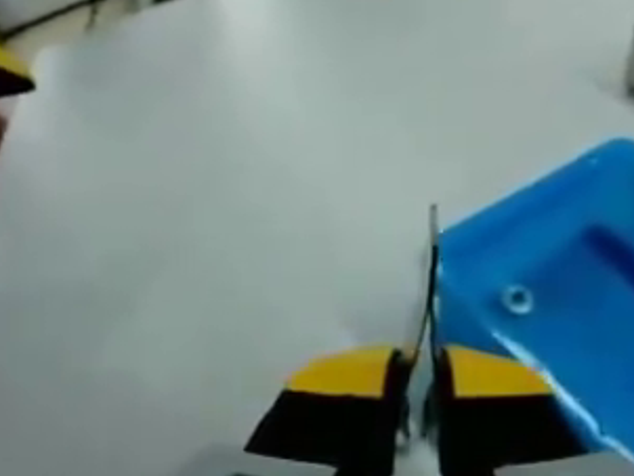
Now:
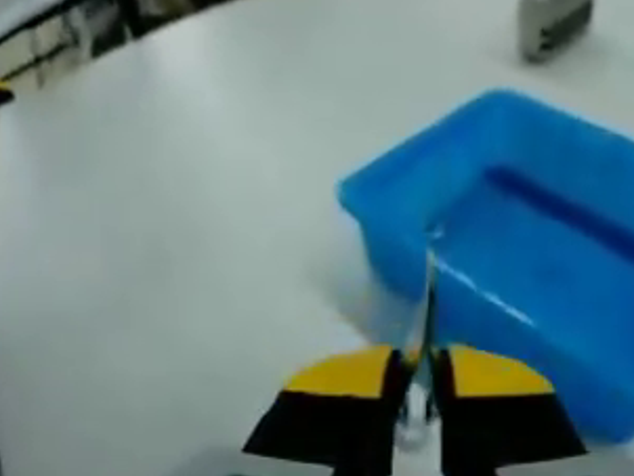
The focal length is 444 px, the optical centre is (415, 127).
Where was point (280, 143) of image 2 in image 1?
[343, 148]
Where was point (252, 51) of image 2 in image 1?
[324, 28]
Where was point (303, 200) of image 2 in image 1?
[362, 229]
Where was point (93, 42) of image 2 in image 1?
out of view
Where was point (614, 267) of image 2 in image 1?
out of view
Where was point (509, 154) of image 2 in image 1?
[619, 218]
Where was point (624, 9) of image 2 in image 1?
out of view
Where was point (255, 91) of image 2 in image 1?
[320, 76]
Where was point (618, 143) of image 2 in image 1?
out of view
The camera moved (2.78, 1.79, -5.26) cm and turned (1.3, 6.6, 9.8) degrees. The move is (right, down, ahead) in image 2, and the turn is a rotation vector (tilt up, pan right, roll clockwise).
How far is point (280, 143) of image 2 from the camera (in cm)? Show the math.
Same point in image 1: (343, 148)
Lens distortion: small
Corrected for the turn = (343, 148) rotated by (-1.3, -6.6, -9.8) degrees = (295, 175)
Shift in y = 175 - 143 = 32 px
Pixels from centre = 175 - 127 = 48 px
Depth = (focal length · move down - pixels from centre · move ahead) / shift = (444 · 1.79 - 48 · (-5.26)) / 32 = (794.76 - (-252.48)) / 32 = 1047.24 / 32 = 32.7 cm
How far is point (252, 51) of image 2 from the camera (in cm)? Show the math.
Same point in image 1: (324, 28)
Lens distortion: too large to triangulate
Estimated depth ≈ 48.5 cm
